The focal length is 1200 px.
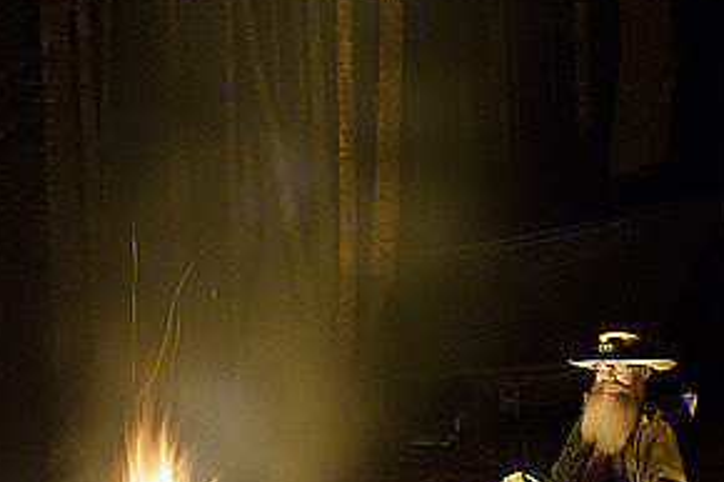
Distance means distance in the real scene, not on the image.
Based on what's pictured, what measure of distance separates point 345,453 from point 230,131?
4.54 metres

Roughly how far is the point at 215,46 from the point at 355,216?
7503mm

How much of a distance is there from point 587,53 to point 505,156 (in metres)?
1.73

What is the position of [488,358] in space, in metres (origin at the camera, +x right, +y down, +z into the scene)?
(0.82, 0.77, 7.90)

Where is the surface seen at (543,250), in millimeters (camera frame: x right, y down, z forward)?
(1213, 72, 8251)

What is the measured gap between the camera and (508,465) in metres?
7.53

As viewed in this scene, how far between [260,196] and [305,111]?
1.00 meters

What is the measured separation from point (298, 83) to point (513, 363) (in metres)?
6.49

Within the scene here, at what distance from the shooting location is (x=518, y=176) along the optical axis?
12032mm

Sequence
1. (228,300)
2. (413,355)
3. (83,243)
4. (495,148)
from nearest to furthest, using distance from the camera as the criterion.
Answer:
(413,355), (83,243), (228,300), (495,148)

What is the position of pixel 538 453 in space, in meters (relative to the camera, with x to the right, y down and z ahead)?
(1.11, 1.34, 7.66)

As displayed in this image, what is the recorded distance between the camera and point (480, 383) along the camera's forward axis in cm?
807

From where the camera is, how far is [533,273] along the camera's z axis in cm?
824

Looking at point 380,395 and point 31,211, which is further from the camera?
point 31,211

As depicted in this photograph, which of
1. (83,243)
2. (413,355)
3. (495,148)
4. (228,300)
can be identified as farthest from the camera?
(495,148)

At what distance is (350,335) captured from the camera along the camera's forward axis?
8233mm

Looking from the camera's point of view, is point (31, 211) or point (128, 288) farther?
point (31, 211)

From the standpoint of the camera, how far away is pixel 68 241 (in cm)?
860

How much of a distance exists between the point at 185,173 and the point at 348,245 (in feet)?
24.5

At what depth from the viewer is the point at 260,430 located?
8498 mm

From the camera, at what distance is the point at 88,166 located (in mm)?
12059

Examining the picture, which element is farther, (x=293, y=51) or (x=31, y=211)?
(x=31, y=211)

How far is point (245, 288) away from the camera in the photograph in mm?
12456
